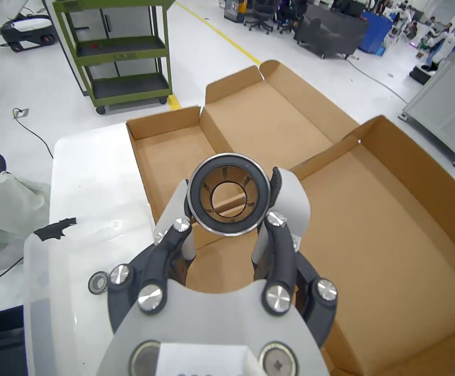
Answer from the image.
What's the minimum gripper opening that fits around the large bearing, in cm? Approx. 5.2 cm
